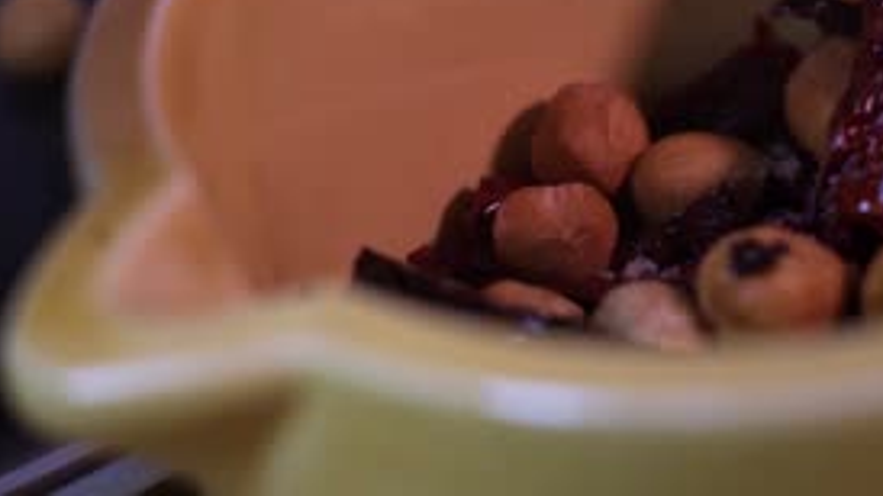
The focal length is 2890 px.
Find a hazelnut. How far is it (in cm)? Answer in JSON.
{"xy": [771, 281], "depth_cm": 27.2}
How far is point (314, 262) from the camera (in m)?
0.289
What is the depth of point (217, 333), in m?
0.233
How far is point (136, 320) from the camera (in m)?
0.236
